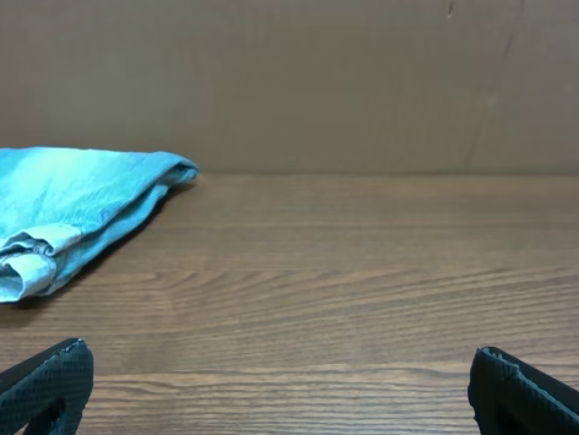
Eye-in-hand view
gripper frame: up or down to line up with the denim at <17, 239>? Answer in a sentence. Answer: Move the gripper down.
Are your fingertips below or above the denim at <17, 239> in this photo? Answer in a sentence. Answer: In the photo, the fingertips are below the denim at <17, 239>.
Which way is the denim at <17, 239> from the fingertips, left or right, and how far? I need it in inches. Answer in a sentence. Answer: I'd say 9 inches to the left.
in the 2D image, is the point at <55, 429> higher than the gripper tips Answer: No.
